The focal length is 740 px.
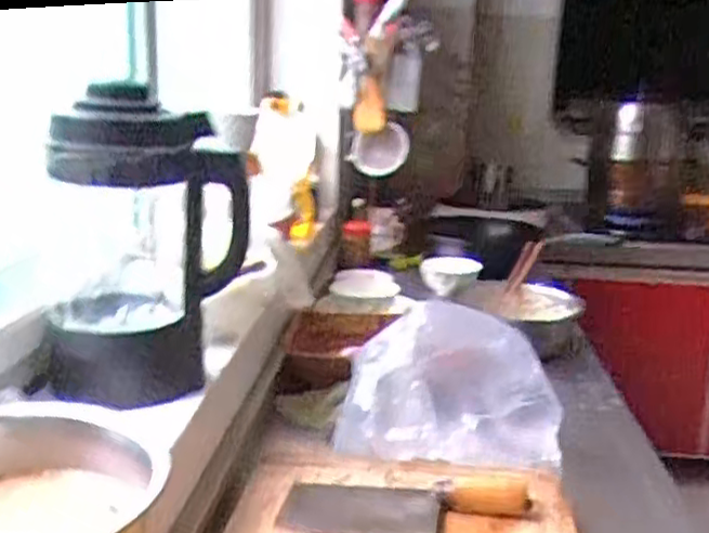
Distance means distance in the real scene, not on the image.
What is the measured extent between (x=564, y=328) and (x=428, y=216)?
76.2 centimetres

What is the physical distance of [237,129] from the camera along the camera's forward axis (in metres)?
1.05

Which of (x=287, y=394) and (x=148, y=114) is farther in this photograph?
(x=287, y=394)

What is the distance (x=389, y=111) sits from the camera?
1628 millimetres

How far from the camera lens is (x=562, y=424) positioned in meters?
0.92

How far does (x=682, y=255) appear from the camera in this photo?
2152mm

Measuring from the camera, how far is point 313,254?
4.944 feet

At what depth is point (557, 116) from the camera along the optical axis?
2.13 metres

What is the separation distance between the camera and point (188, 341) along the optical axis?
28.93 inches

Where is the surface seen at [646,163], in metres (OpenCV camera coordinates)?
(0.943, -0.333, 2.375)

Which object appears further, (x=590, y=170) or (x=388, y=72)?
(x=590, y=170)

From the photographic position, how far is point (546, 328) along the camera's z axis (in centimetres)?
120.8

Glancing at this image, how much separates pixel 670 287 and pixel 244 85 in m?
1.43

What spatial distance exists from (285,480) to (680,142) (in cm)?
206.4

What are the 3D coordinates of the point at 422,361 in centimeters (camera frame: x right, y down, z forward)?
(7.2, 10.0, 77.7)

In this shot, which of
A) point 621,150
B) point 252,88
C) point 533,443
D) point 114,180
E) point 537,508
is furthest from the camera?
point 621,150

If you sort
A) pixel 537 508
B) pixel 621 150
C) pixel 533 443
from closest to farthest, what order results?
1. pixel 537 508
2. pixel 533 443
3. pixel 621 150

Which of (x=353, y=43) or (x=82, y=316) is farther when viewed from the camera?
(x=353, y=43)

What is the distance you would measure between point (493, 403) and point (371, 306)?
1.549ft

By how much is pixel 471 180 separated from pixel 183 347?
1871 millimetres

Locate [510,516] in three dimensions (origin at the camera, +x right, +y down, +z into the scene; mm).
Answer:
(153, 244, 723)

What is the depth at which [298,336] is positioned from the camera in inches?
47.66

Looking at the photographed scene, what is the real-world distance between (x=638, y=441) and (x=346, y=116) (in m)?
0.93
